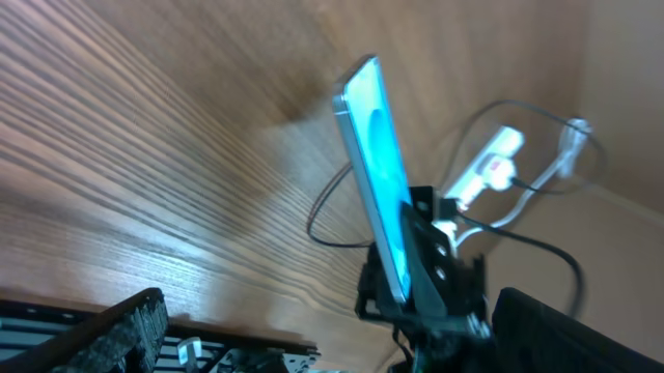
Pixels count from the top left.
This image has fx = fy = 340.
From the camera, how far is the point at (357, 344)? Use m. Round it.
0.74
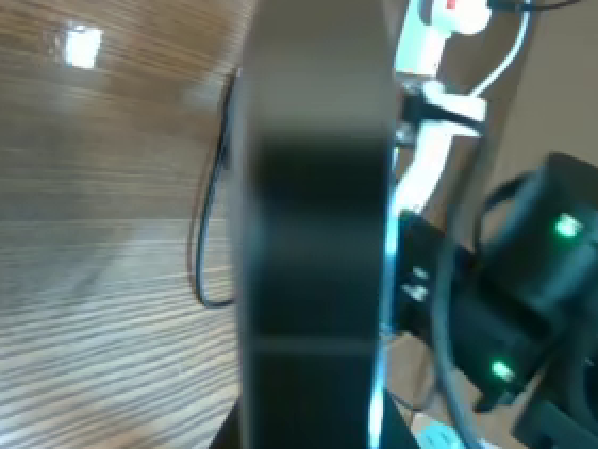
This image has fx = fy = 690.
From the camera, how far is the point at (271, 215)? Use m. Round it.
0.05
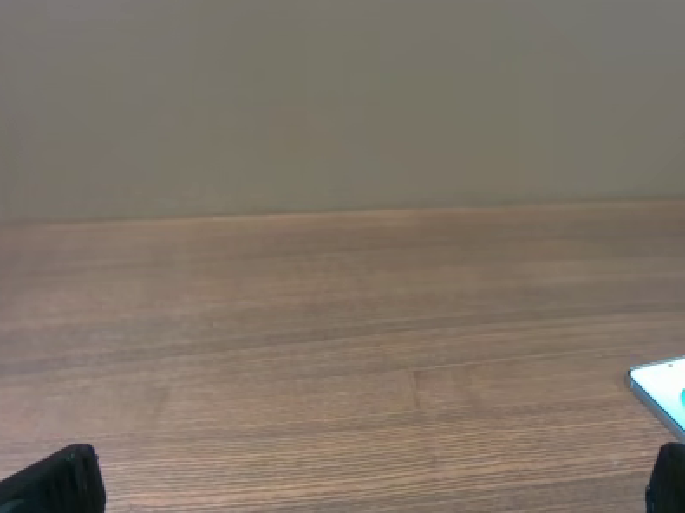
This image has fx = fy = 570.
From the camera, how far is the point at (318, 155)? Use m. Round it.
0.60
